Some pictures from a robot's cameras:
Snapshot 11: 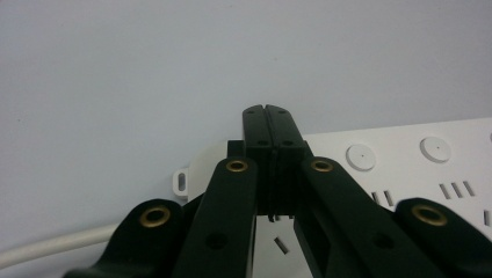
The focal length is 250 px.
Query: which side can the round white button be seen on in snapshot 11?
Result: right
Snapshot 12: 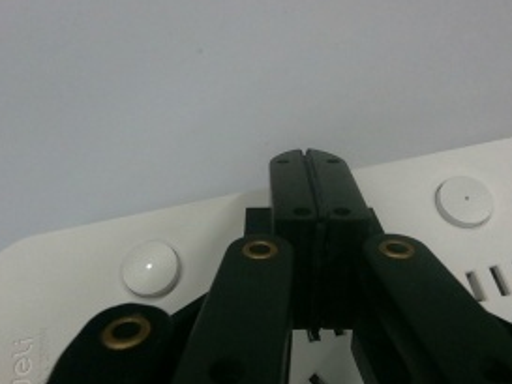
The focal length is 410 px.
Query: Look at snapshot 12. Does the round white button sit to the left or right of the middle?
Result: right
